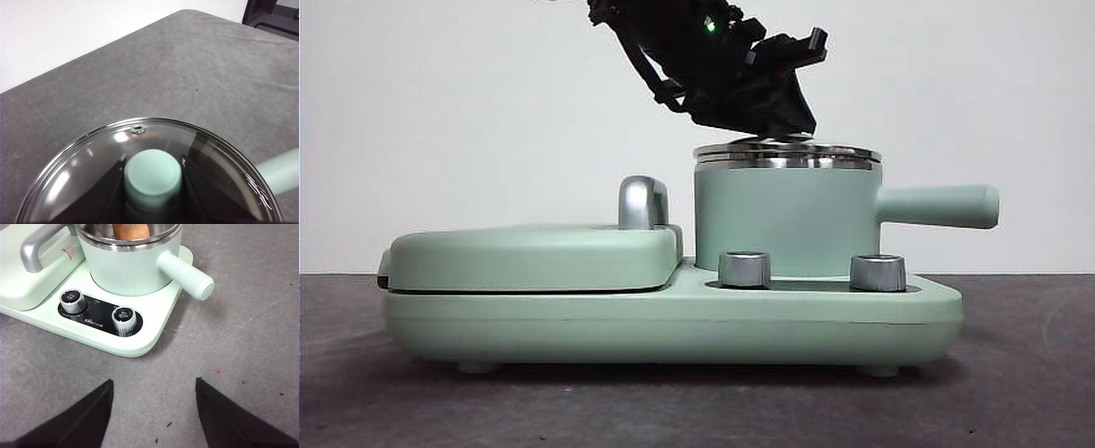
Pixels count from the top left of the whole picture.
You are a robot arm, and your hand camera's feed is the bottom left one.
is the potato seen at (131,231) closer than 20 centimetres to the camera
Nope.
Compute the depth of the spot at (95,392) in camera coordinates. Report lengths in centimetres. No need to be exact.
10 centimetres.
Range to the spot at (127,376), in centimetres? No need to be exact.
32 centimetres.
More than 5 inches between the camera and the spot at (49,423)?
Nope.
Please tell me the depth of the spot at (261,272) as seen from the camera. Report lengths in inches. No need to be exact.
18 inches.
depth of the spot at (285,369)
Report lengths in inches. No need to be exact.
13 inches.
